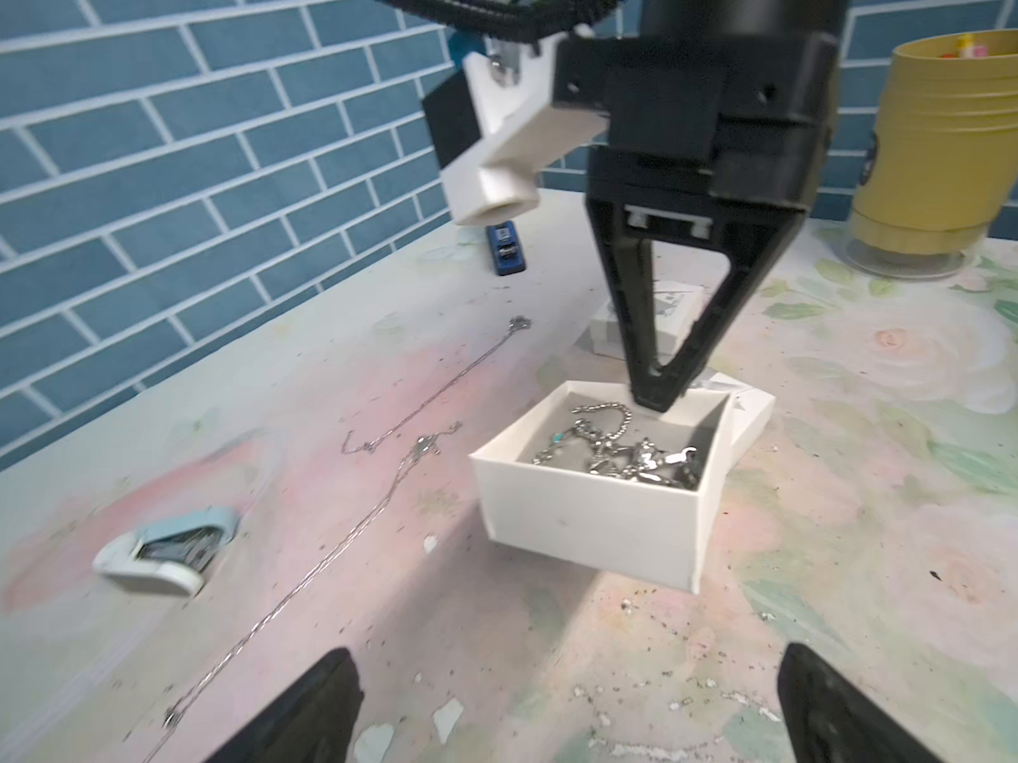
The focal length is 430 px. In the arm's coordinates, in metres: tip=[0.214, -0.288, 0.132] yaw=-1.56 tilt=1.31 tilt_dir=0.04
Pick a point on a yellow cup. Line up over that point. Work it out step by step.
Yellow cup: at (959, 133)
Where the gripper would land: below the image
Offset right in the image: about 0.297 m
Offset up in the image: about 0.327 m
Image right, in the arm's axes = (cos(yaw), sin(yaw)) = (cos(-1.56), sin(-1.56)) = (0.011, -1.000)
Image up, in the arm's axes = (-sin(yaw), cos(yaw)) = (1.000, 0.011)
Move = offset right * image right + offset up * image up = 0.297 * (0.011, -1.000) + 0.327 * (1.000, 0.011) = (0.330, -0.293) m
Goal = tip + move = (0.214, -0.288) + (0.330, -0.293) = (0.544, -0.581) m
Distance to move = sqrt(0.330^2 + (-0.293)^2) = 0.441 m
Lined up already (within 0.02 m)? 0.441 >= 0.02, so no
